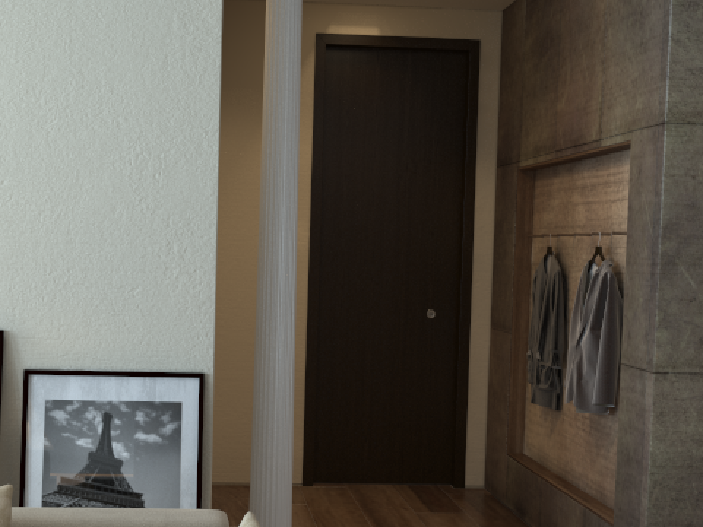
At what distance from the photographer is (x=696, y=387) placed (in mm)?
5317

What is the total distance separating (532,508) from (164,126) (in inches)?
127

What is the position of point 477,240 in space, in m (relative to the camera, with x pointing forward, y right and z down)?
(8.18, 0.79, -0.14)

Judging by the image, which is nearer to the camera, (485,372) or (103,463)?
(103,463)

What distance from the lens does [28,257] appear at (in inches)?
197

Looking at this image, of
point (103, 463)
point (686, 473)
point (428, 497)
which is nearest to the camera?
point (103, 463)

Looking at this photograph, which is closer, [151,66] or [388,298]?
[151,66]

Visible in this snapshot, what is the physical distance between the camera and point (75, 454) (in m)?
4.95

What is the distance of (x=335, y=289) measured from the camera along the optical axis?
8.17 meters

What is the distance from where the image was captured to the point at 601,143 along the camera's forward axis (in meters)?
6.10

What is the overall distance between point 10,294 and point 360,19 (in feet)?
12.3

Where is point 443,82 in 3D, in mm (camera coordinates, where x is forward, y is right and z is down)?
(8239, 574, -1131)

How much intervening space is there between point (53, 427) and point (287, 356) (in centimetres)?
108

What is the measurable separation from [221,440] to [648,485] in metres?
3.39

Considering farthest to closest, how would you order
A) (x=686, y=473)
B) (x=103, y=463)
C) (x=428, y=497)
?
1. (x=428, y=497)
2. (x=686, y=473)
3. (x=103, y=463)

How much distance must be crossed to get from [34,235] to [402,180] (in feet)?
11.8

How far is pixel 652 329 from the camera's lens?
5.32 meters

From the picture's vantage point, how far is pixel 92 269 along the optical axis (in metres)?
5.02

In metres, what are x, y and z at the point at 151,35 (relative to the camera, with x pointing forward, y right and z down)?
(5.04, -0.77, -0.88)

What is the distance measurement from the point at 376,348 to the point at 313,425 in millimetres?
635

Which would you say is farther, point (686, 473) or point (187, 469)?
point (686, 473)

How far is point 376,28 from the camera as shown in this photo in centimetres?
809

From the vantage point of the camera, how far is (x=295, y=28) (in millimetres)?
5548
